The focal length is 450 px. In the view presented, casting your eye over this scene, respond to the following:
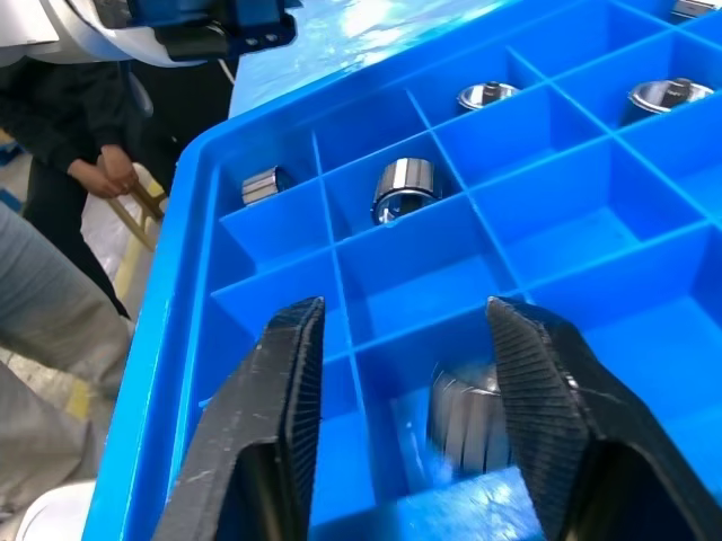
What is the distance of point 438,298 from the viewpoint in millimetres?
173

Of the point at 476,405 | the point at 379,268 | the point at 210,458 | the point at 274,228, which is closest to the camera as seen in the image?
the point at 210,458

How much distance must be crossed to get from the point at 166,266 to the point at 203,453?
0.117 m

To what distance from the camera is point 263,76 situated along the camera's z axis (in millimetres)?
425

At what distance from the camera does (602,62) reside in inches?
7.12

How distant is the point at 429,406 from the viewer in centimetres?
14.0

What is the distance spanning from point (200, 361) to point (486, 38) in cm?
19.5

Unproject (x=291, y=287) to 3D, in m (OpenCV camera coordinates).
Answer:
(-0.026, 0.006, 0.172)

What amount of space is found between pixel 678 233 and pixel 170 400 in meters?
0.152

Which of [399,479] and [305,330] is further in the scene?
[399,479]

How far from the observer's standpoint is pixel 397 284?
0.597ft

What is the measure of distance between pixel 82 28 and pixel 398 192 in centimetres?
14.3

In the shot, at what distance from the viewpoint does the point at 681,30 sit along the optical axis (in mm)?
175

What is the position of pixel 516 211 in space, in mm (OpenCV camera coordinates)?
(60, -24, 169)

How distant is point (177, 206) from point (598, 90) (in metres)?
0.188

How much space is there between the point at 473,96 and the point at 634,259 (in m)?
0.120

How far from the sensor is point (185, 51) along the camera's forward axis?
5.42 inches

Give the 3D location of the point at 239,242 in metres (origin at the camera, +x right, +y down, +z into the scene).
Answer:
(-0.056, -0.014, 0.208)

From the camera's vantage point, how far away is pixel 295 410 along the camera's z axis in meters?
0.067

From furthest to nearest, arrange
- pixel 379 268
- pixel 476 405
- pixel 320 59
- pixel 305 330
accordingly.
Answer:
pixel 320 59 > pixel 379 268 > pixel 476 405 > pixel 305 330

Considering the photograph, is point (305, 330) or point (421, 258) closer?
point (305, 330)

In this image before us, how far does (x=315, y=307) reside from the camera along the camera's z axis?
92 mm

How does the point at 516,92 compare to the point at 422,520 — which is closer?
the point at 422,520
